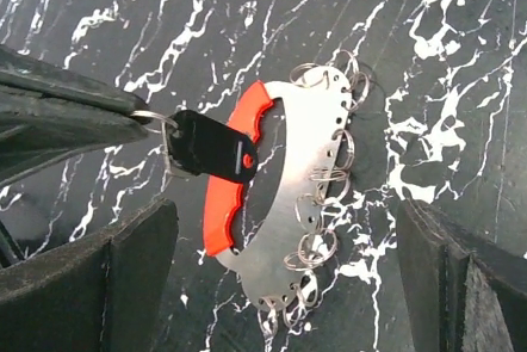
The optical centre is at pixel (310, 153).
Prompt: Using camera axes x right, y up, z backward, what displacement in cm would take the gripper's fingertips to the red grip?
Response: (-4.9, -1.5, -15.6)

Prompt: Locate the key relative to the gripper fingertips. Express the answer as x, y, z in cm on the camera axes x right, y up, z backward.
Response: (-3.3, 2.0, -2.9)

